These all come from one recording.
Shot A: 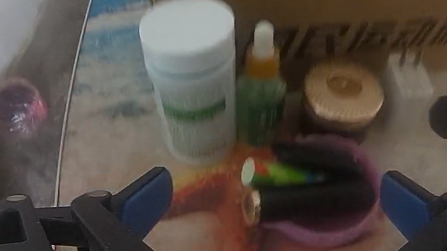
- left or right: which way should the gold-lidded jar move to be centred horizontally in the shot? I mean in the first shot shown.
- Left
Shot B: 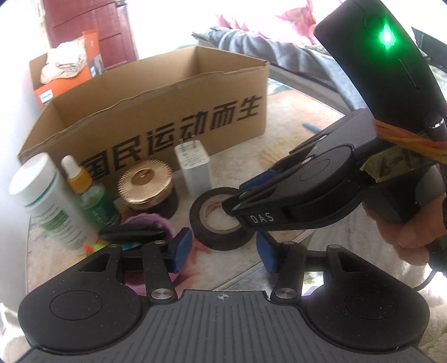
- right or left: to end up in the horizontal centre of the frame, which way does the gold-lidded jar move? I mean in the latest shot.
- Right
